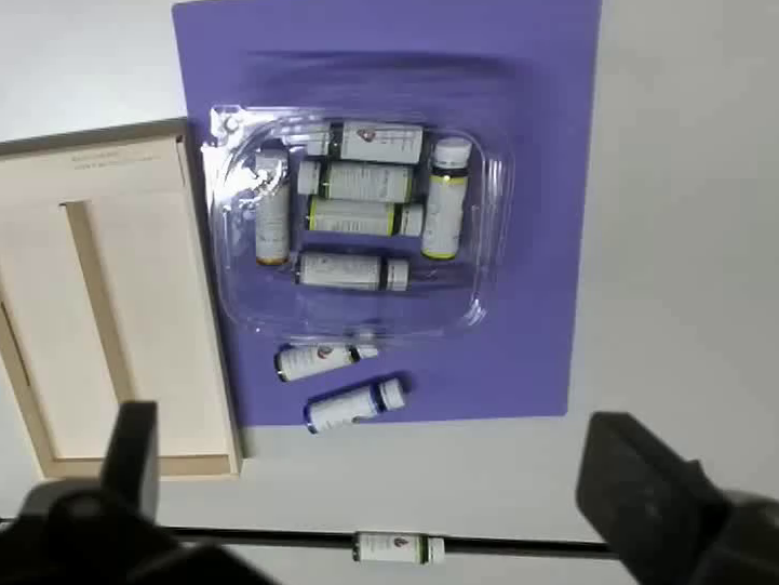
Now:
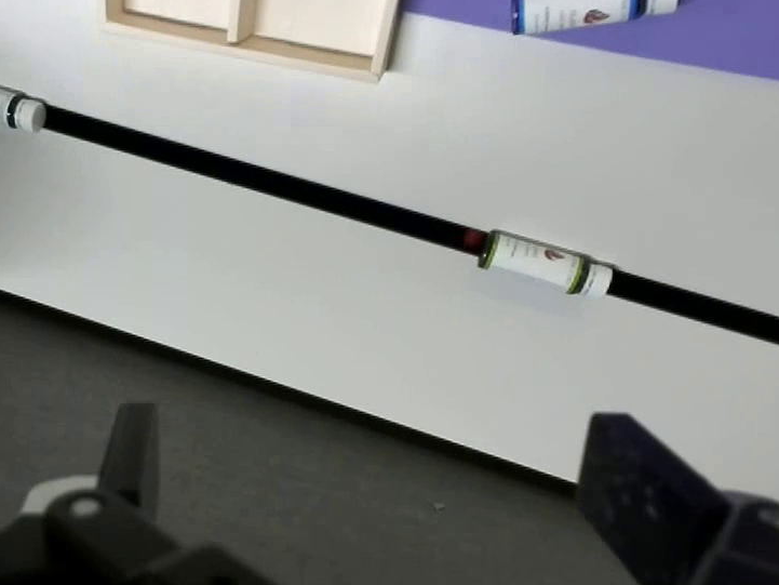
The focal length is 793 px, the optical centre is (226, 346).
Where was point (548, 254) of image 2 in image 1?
[396, 542]
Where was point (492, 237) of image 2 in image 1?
[355, 537]
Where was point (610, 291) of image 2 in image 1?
[447, 553]
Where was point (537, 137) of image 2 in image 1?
[358, 476]
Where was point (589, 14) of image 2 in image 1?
[354, 418]
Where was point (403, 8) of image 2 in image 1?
[239, 423]
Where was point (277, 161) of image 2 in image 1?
[191, 522]
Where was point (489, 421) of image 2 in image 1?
out of view
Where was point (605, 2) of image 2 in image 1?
[360, 411]
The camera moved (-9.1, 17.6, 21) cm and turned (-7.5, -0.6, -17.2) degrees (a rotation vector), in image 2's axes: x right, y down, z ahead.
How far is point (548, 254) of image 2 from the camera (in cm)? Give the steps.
Match in image 1: (396, 542)
Lens distortion: small
Without the rotation = (396, 542) rotated by (7.5, 0.6, 17.2) degrees = (351, 478)
Parallax in y = 478 − 254 = 224 px
Pixels from centre = 478 − 346 = 132 px
Depth = (focal length × move down − pixels from centre × move ahead) ÷ parallax = (793 × 17.6 − 132 × 21) ÷ 224 = (13956.8 − 2772) ÷ 224 = 11184.8 ÷ 224 = 49.9 cm
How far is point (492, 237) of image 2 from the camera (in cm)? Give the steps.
Match in image 1: (355, 537)
Lens distortion: small
Without the rotation = (355, 537) rotated by (7.5, 0.6, 17.2) degrees = (314, 461)
Parallax in y = 461 − 237 = 224 px
Pixels from centre = 461 − 346 = 115 px
Depth = (focal length × move down − pixels from centre × move ahead) ÷ parallax = (793 × 17.6 − 115 × 21) ÷ 224 = (13956.8 − 2415) ÷ 224 = 11541.8 ÷ 224 = 51.5 cm
